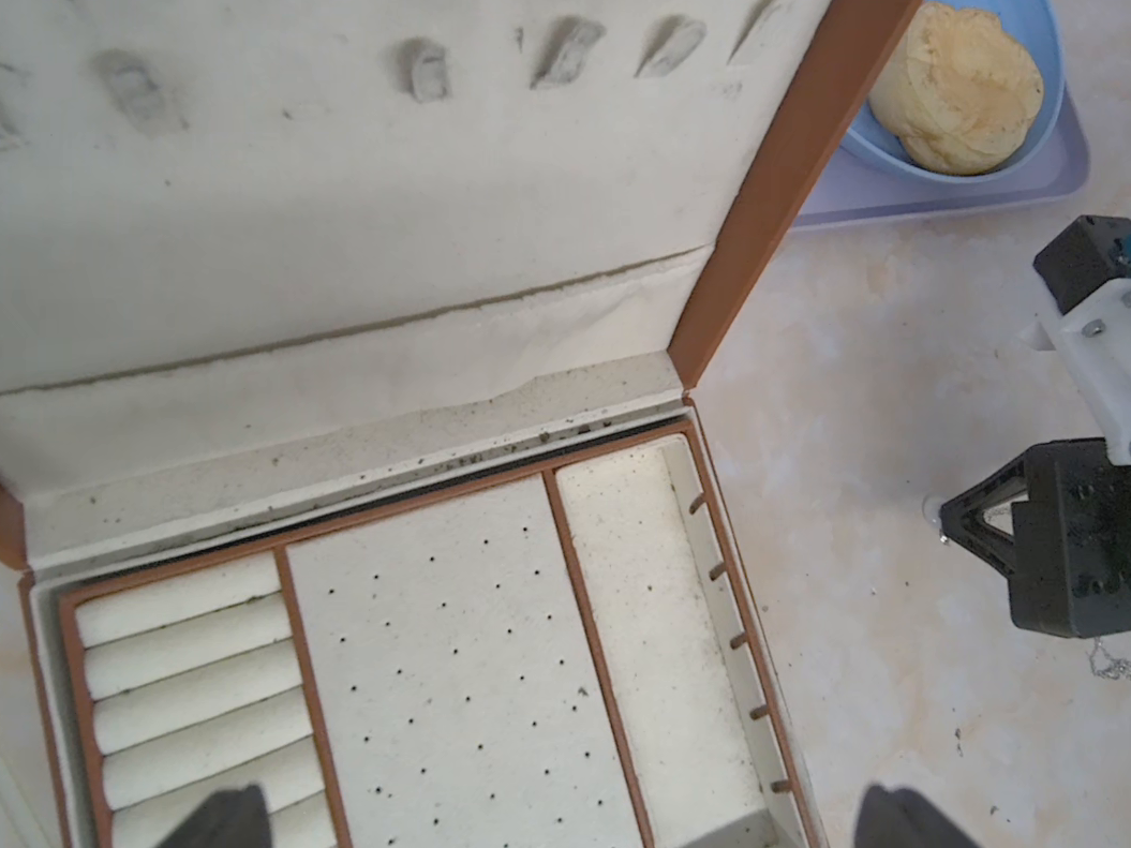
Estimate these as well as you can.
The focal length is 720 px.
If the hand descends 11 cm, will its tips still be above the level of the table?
yes
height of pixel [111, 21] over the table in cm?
19.1 cm
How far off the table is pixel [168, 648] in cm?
6.4 cm
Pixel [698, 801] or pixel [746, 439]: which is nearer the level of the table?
pixel [746, 439]
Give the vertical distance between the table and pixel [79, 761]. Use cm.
6.4 cm
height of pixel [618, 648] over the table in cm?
5.7 cm
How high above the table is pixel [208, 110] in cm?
17.4 cm
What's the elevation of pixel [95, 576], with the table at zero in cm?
6.0 cm
